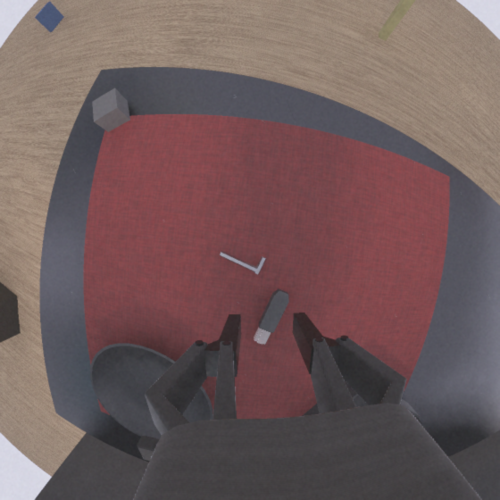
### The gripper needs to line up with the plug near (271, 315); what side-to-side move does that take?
right by 0.6 centimeters

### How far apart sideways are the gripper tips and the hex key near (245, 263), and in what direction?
left by 1.8 centimeters

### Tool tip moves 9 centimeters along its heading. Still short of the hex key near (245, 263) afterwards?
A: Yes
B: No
B

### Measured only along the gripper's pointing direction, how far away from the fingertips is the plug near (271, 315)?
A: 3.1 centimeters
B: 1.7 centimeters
A

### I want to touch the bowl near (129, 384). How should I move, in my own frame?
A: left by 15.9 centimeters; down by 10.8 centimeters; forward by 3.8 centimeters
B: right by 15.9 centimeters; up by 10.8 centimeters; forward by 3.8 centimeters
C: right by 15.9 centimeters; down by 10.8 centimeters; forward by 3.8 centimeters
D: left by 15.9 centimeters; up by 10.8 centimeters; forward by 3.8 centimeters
A

